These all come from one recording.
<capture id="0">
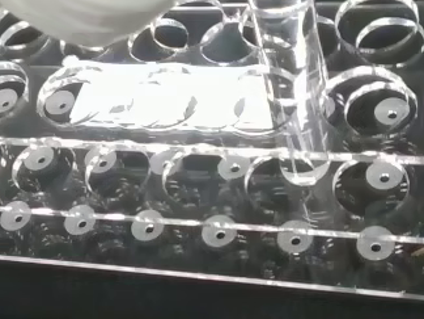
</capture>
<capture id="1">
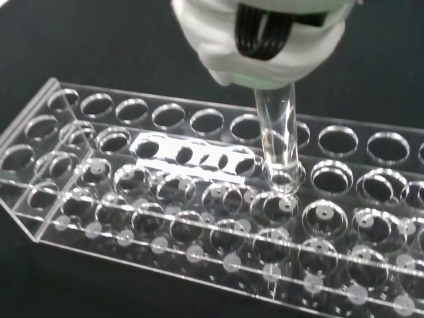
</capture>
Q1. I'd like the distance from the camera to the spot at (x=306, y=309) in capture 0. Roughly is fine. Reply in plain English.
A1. The camera is separated from the spot at (x=306, y=309) in capture 0 by 23cm.

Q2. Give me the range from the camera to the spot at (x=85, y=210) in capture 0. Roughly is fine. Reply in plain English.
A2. The distance between the lens and the spot at (x=85, y=210) in capture 0 is 25cm.

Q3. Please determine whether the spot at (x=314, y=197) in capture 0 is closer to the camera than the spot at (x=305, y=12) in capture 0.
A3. No.

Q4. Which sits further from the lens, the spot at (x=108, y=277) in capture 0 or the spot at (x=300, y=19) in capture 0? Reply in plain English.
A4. Of the two, the spot at (x=300, y=19) in capture 0 and the spot at (x=108, y=277) in capture 0, the farther is the spot at (x=108, y=277) in capture 0.

